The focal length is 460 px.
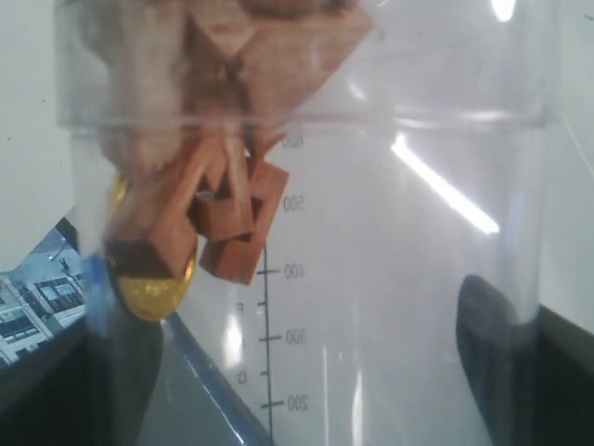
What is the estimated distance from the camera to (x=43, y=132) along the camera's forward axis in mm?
429

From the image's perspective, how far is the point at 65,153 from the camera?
1.574ft

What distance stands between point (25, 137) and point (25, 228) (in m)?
0.16

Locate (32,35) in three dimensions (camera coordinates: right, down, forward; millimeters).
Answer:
(-193, -122, 338)

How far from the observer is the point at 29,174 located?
1.510 feet

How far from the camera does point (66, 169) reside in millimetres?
502

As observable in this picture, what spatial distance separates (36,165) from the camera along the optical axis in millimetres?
460

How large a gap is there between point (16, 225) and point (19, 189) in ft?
0.22

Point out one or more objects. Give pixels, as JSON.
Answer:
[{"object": "gold coin", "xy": [149, 291]}, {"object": "measuring cup", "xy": [370, 233]}]

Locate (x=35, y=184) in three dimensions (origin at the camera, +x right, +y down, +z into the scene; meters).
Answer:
(-0.271, -0.019, 0.482)

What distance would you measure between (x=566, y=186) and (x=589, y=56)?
14.1 cm

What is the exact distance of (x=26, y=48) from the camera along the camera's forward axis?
0.34m

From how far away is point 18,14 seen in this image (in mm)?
316

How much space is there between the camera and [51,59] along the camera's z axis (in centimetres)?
36.9
